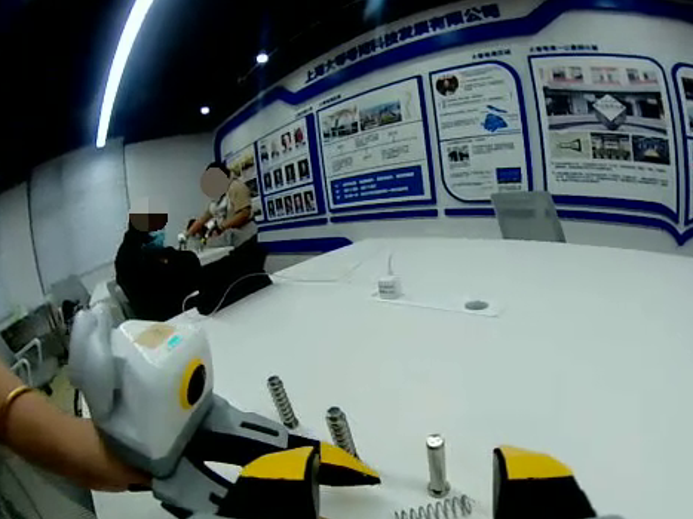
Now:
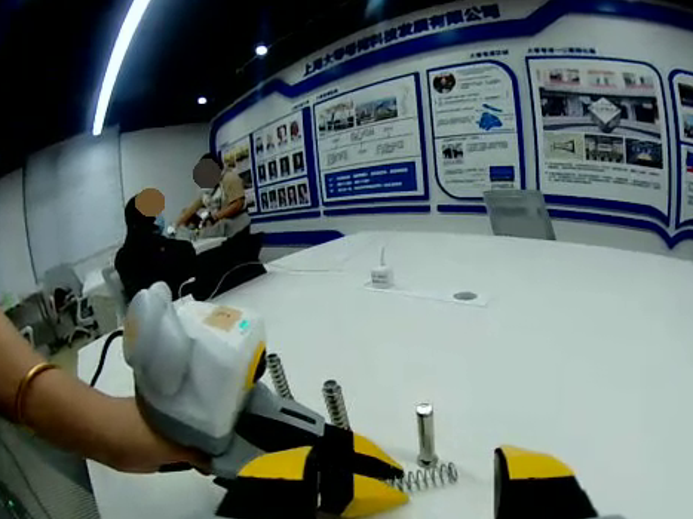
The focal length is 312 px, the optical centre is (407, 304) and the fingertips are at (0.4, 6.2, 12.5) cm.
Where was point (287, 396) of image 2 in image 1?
[289, 418]
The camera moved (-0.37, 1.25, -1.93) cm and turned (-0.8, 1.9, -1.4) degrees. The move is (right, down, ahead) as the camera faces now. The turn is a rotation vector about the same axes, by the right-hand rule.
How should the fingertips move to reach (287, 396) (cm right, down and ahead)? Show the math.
Same point in image 1: (289, 418)
Lens distortion: too large to triangulate
Depth ≈ 29.6 cm
Right of the camera ≈ -12.5 cm
Down from the camera ≈ 9.6 cm
Offset = (right, down, depth) − fingertips = (-12.5, 9.6, 29.6) − (0.4, 6.2, 12.5) = (-12.9, 3.4, 17.1) cm
Is that point where the fingertips would close? no
